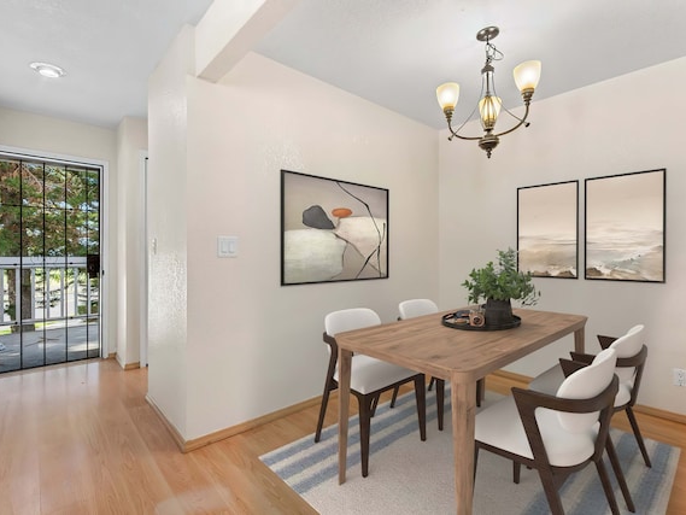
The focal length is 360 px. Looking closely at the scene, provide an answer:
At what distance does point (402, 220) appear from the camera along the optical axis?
3427 millimetres

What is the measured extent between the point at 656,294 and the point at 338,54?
111 inches

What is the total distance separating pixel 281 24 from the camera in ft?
6.86

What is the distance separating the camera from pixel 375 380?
194 centimetres

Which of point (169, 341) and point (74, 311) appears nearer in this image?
point (169, 341)

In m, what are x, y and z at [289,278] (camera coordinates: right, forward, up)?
(-0.38, 2.56, -0.15)

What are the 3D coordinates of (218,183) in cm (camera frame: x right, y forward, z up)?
(-77, 220, 46)

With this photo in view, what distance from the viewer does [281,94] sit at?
2.50m

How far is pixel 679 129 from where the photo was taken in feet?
8.07

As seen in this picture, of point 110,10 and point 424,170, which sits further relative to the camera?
point 424,170

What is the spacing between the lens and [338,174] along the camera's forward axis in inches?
112

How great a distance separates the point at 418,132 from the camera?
360 cm

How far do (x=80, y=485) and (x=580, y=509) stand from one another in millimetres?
2396

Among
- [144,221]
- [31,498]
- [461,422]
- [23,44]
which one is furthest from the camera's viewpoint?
[144,221]

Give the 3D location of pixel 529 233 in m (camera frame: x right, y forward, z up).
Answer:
(1.65, 3.16, 0.21)

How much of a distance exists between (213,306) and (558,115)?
10.2 ft

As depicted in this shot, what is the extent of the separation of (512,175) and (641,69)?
1101 millimetres

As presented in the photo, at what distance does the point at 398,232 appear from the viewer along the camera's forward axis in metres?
3.39

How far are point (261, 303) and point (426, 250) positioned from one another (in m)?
1.95

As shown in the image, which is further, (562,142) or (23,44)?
(562,142)

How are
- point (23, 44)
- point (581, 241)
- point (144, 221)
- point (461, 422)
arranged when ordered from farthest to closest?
1. point (144, 221)
2. point (581, 241)
3. point (23, 44)
4. point (461, 422)

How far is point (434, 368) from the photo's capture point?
4.50 ft

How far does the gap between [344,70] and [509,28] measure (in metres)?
1.09
